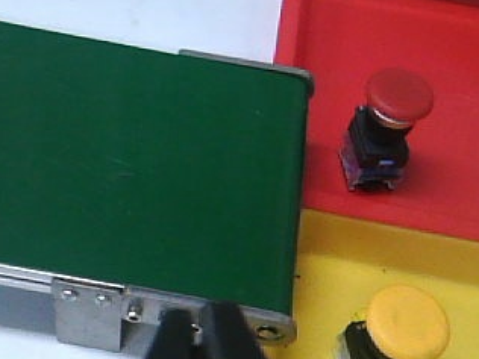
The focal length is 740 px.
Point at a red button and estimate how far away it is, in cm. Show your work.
Position in the image: (396, 91)
Endpoints: (367, 84), (430, 105)
Apparent size = √((430 − 367)² + (105 − 84)²) = 66 px
Physical size ≈ 3.6 cm
Depth = focal length × physical size ÷ apparent size = 740 × 3.6 ÷ 66 = 40.4 cm
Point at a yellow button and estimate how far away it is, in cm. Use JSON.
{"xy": [406, 323], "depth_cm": 33.6}
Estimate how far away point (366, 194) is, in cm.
46.1
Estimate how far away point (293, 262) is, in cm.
35.7
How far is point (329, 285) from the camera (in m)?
0.42
